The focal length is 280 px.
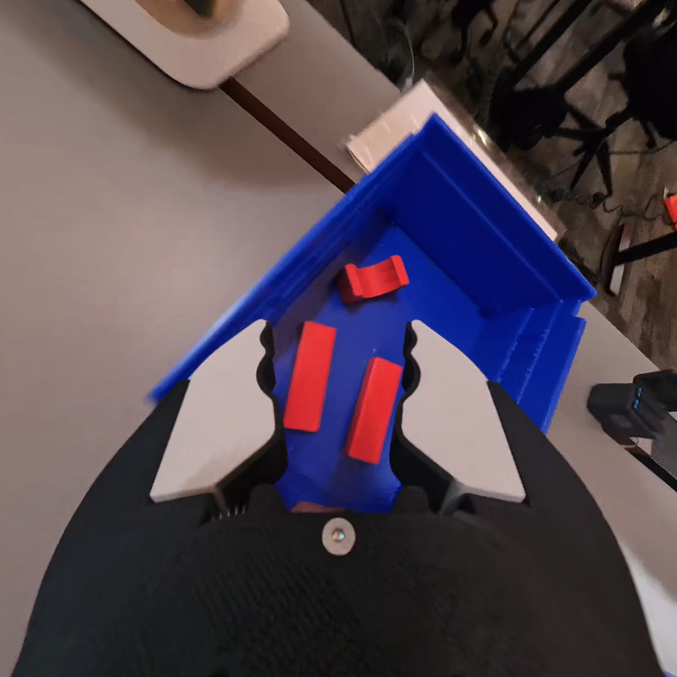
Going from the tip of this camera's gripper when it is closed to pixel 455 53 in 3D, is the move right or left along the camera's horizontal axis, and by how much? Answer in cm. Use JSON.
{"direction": "right", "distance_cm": 62.4}

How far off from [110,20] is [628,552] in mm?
837

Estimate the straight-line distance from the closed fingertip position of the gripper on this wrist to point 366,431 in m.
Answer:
0.138

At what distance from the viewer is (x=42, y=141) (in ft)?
0.712

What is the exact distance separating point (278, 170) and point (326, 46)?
185mm

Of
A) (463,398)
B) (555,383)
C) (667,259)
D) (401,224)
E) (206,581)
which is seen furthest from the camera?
(667,259)

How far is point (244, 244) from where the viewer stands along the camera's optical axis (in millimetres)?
258

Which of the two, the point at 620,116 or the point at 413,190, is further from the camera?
the point at 620,116

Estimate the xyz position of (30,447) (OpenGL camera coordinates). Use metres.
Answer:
(-0.201, -0.071, -0.185)

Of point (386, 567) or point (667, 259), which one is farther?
point (667, 259)

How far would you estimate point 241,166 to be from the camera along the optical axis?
10.62 inches

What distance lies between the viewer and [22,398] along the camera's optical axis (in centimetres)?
18.8

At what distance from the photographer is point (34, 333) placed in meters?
0.196

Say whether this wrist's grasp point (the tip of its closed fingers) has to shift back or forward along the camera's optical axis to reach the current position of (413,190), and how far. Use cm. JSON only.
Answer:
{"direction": "forward", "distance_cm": 13.1}

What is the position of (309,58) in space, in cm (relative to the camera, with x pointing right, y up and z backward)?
(-3.3, 31.5, -31.9)

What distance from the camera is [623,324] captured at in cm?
166.8

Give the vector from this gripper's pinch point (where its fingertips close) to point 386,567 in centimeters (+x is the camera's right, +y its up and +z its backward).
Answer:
(0.8, -4.5, 9.9)

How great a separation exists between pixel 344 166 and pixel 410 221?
95 mm

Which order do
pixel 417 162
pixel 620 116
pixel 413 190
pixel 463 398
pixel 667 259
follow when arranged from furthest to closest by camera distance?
pixel 667 259 > pixel 620 116 > pixel 413 190 > pixel 417 162 > pixel 463 398

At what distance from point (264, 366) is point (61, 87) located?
1.037 ft

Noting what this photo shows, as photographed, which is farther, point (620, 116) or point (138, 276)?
point (620, 116)

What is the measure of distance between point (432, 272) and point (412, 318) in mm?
64

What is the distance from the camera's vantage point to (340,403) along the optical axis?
26.0 centimetres

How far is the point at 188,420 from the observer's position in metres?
0.076

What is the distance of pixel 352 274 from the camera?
253 mm

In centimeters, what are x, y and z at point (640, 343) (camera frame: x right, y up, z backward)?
(179.7, -3.0, -169.0)

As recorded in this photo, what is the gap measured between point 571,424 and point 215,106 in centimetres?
57.3
